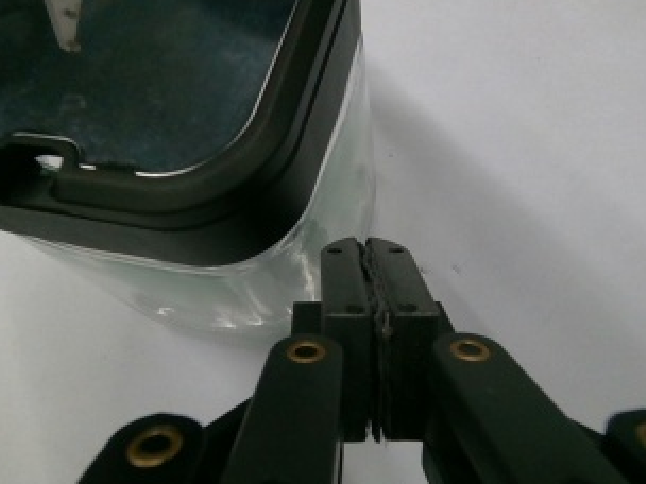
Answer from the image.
For the surface at 536,323 and the surface at 366,327, how much farther from the camera is the first?
a) 0.104 metres
b) 0.056 metres
b)
distance from camera to the surface at 532,177?
a) 0.154 metres
b) 0.233 metres
c) 0.102 metres
d) 0.068 metres
a)
Depth ordering question: the surface at 498,306 in front of the surface at 389,313 relative to the camera?
a) Yes
b) No
b)
Work out how far the surface at 532,177 is from the surface at 18,472.
a) 0.096 metres
b) 0.185 metres
b)
the camera and the surface at 18,472 less than 0.18 metres apart?
a) Yes
b) No
a)
